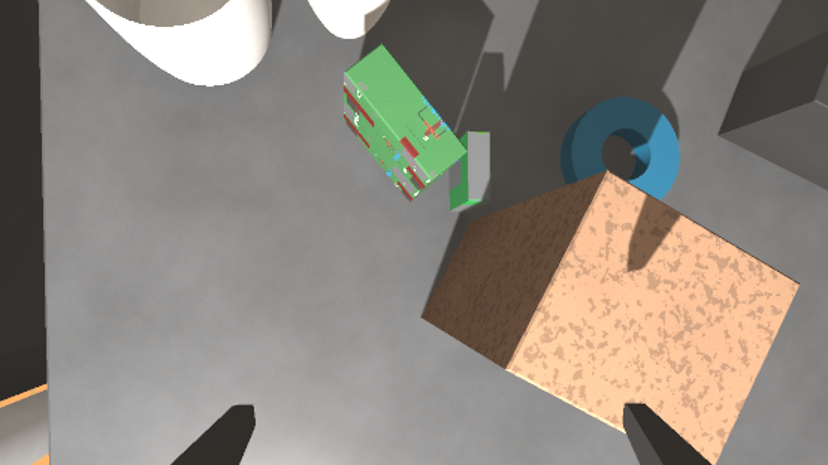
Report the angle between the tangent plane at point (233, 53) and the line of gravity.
3 degrees
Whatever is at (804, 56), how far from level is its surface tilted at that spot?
90 degrees
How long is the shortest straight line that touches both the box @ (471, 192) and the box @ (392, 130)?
7 millimeters
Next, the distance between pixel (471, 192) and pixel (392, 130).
60 millimeters
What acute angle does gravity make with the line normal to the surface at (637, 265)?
0 degrees
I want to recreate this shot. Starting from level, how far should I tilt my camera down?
82 degrees
